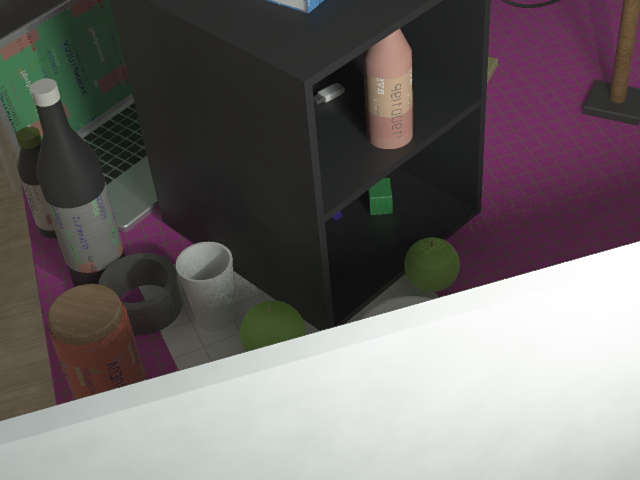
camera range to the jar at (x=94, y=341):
1.13 m
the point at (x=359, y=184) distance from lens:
1.19 m
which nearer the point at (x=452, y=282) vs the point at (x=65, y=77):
the point at (x=452, y=282)
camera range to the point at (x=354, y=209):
1.44 m
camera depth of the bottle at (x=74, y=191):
1.25 m
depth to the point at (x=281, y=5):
1.13 m
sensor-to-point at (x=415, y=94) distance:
1.31 m
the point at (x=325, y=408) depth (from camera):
0.78 m
